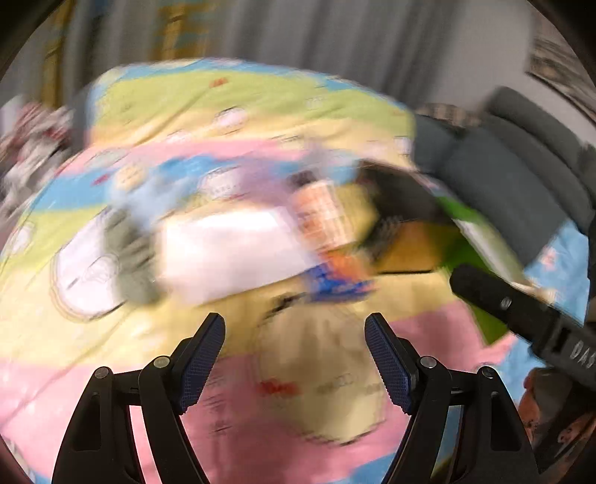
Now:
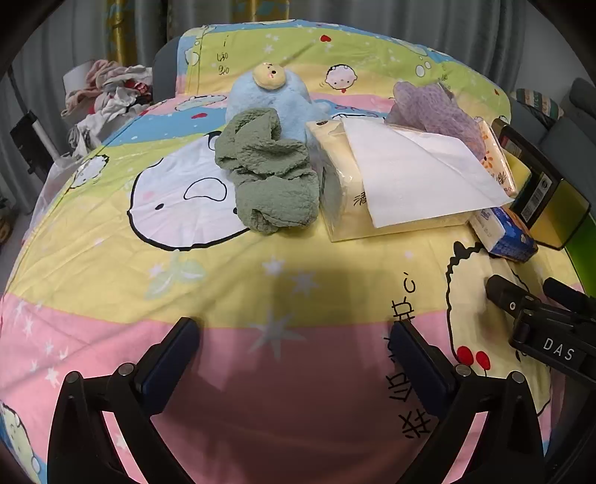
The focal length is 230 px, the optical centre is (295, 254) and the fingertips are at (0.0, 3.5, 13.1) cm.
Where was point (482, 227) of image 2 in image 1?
[309, 280]
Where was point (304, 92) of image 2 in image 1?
[160, 184]
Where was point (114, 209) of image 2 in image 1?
[45, 283]
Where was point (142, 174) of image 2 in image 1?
[60, 251]
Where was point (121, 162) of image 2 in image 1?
[45, 233]
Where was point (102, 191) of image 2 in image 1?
[34, 265]
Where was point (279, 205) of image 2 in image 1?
[135, 292]
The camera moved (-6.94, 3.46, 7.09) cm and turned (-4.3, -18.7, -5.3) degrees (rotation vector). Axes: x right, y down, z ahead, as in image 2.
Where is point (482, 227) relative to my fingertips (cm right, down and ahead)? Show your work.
In image 1: (309, 280)
Lens distortion: too large to triangulate
Estimated depth ≈ 13.2 cm
Right of the camera ≈ 14.4 cm
Down from the camera ≈ -2.0 cm
From the fingertips = (right, down, depth) - fingertips = (14.4, -2.0, 13.2) - (0.0, 3.5, 13.1) = (14.4, -5.5, 0.1) cm
Between the fingers? no
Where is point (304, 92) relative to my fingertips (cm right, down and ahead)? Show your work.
In image 1: (160, 184)
Lens distortion: too large to triangulate
Estimated depth ≈ 15.7 cm
Right of the camera ≈ 0.7 cm
Down from the camera ≈ -13.5 cm
From the fingertips = (right, down, depth) - fingertips = (0.7, -13.5, 15.7) - (0.0, 3.5, 13.1) = (0.7, -17.0, 2.6) cm
Between the fingers? no
